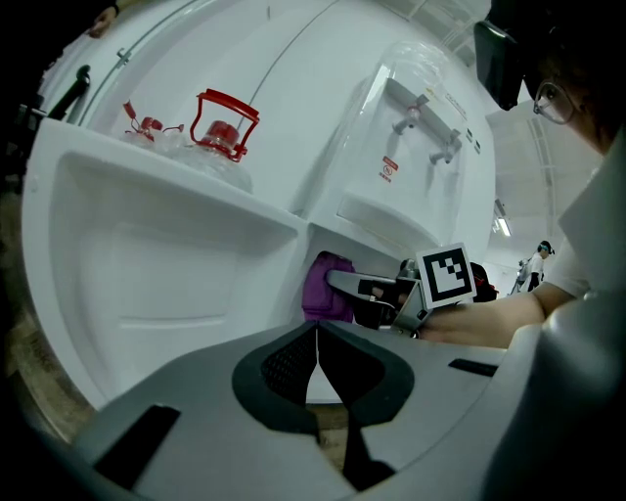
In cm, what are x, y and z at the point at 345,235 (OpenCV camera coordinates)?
(4.3, -1.9, 19.4)

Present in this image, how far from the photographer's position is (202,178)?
0.287 feet

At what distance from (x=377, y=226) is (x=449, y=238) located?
0.229m

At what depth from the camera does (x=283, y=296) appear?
21.1 centimetres

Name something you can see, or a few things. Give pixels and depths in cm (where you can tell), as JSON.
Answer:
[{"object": "red-capped clear bottle", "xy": [223, 126]}, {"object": "cloth", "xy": [326, 287], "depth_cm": 22.2}]

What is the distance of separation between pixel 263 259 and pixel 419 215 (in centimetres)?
29.3

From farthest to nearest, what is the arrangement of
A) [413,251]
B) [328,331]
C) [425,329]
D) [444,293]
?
[413,251] → [425,329] → [444,293] → [328,331]

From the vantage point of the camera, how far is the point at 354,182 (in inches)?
8.04

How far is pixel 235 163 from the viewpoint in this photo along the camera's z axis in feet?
0.609

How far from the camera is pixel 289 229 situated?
0.180 m

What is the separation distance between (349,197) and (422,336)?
8.07 inches

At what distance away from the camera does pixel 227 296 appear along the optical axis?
17.6 cm

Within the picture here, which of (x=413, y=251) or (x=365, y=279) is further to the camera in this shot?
(x=413, y=251)

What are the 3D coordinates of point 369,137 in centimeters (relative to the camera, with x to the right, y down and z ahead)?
(9.2, -18.8, 20.3)

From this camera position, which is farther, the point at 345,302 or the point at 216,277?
the point at 345,302

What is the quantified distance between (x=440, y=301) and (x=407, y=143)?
0.944 ft

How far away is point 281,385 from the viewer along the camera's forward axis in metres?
0.063

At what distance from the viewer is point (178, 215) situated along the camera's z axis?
104 millimetres
